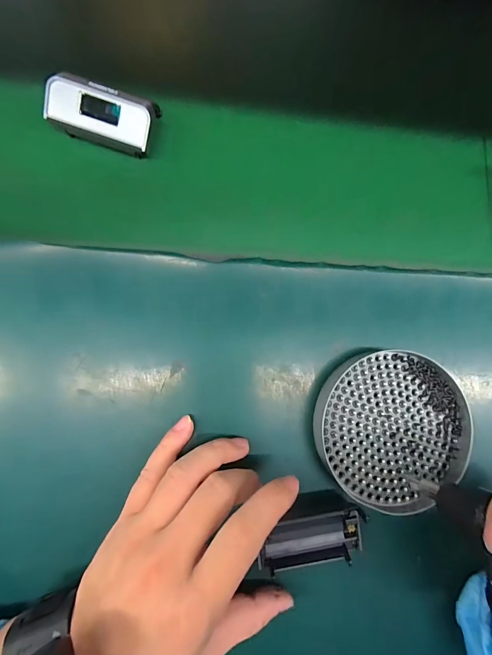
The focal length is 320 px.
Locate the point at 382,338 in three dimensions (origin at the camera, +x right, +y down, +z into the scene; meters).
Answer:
(0.110, 0.009, 0.256)

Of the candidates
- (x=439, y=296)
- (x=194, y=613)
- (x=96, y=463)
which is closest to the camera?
(x=194, y=613)

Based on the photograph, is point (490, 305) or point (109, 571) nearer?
point (109, 571)

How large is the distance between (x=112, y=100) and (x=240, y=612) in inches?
14.16

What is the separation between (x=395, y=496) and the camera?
0.23m

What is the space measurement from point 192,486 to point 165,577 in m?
0.04

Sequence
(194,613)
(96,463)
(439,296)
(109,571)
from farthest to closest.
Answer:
(439,296)
(96,463)
(109,571)
(194,613)

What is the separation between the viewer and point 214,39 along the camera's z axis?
0.55 m

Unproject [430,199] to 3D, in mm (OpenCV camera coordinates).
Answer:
(164, -114, 282)

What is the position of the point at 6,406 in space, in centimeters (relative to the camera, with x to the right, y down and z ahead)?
(-16.7, 5.5, 22.1)

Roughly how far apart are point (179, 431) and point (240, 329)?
0.09m

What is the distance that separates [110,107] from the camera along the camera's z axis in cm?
23.2

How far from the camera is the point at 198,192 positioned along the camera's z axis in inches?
10.72

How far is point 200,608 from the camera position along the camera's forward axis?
0.16 meters

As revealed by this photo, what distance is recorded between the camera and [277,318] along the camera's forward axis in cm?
24.4

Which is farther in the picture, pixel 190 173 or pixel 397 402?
pixel 190 173

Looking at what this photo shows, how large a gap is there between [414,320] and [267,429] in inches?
5.80

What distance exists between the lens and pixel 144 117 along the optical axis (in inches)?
9.10

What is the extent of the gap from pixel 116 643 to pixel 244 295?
0.21 meters

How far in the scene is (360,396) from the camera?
0.777ft

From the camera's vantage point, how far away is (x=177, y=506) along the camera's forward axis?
0.613ft

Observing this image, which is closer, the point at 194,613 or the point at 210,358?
the point at 194,613

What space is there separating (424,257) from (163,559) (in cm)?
29.3
